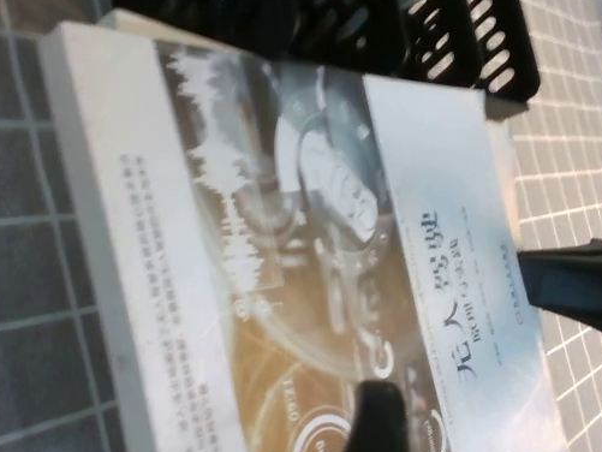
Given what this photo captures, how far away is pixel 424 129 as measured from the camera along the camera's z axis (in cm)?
33.8

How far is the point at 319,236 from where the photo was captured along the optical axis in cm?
26.5

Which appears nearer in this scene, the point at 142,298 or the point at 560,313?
the point at 142,298

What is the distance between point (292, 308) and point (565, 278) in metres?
0.193

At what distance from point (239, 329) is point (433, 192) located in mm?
141

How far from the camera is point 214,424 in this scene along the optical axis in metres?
0.210

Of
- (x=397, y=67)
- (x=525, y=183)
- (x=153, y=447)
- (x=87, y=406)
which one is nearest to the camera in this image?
(x=153, y=447)

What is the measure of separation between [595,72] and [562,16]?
98 mm

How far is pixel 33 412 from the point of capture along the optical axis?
26.5cm

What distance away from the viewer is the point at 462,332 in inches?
12.73

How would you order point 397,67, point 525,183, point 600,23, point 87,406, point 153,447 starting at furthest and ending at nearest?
point 600,23, point 525,183, point 397,67, point 87,406, point 153,447

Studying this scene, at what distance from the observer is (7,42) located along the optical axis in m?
0.307

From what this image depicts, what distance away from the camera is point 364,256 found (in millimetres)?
282

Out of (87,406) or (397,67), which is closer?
(87,406)

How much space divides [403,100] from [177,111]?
0.135 m

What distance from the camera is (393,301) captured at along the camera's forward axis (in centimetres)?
29.0

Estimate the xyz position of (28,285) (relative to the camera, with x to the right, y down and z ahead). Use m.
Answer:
(-0.103, 0.023, 0.276)

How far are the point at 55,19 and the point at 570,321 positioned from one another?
540 mm

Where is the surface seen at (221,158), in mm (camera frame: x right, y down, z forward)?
(-26, -22, 236)

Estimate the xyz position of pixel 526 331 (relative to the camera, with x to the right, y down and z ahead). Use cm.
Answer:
(11.6, 5.4, 37.1)

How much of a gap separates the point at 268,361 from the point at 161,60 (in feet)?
0.328

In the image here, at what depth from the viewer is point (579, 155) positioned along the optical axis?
0.835 metres

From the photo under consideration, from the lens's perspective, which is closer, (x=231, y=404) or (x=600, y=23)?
(x=231, y=404)
